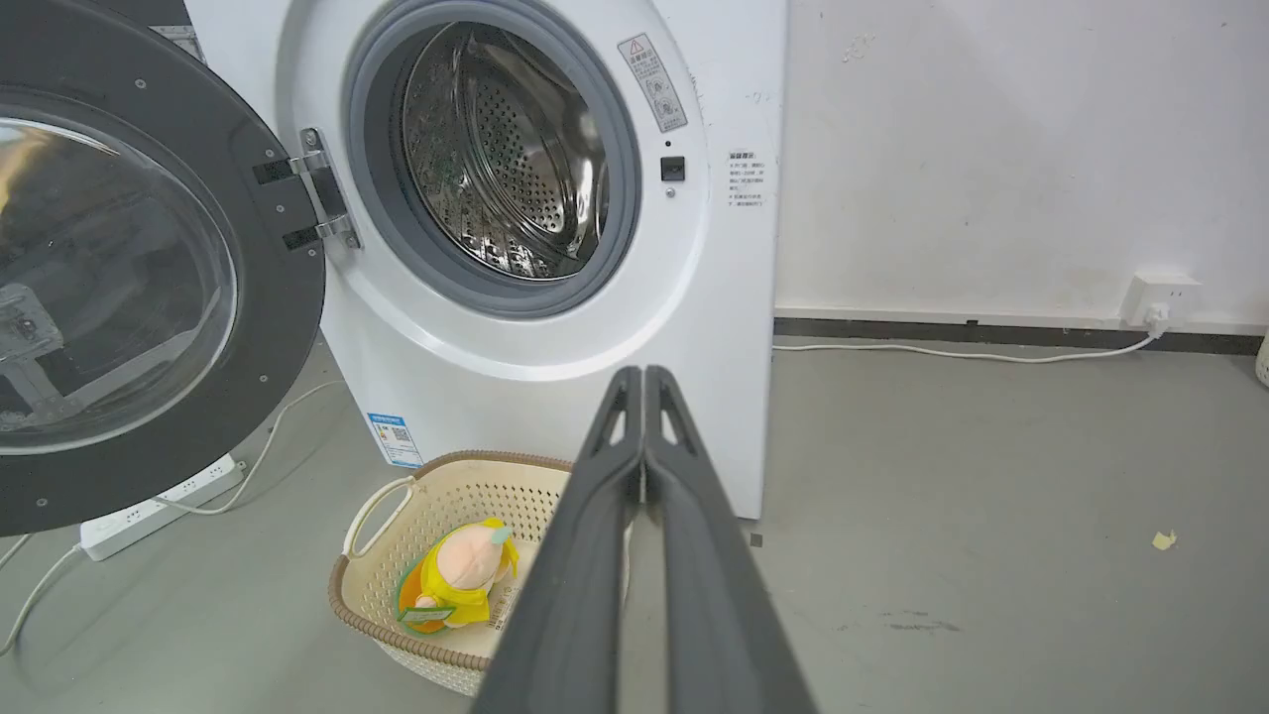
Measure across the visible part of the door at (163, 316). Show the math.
Real size ~ 43.7 cm
Edge pixels: (163, 36), (163, 493)
Apparent size = 493 - 36 = 457 px
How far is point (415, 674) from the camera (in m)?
0.55
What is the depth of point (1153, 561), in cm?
55.9
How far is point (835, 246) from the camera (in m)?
0.97
